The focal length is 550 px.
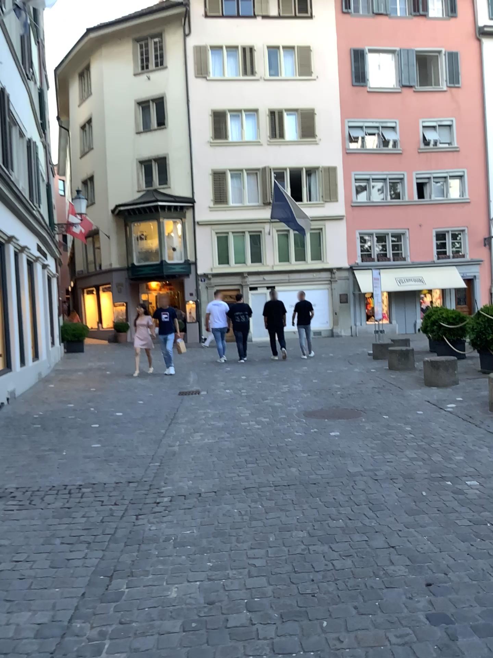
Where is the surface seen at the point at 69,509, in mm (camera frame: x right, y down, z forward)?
(-1190, 1263, 3701)

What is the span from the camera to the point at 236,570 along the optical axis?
2.69 metres

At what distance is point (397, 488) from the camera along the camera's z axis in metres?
3.71

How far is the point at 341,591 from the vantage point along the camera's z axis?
244 cm

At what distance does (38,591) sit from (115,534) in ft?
2.16

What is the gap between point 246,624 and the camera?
224cm

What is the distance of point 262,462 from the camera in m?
4.50

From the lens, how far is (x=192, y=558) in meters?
2.87

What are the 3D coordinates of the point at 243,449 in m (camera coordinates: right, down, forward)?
(-0.01, 1.15, 4.91)

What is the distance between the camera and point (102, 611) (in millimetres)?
2424

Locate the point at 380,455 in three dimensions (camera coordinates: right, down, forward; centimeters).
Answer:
(110, 109, 448)

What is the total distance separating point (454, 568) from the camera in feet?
8.50

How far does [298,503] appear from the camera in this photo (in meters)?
3.54

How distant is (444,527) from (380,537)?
15.6 inches
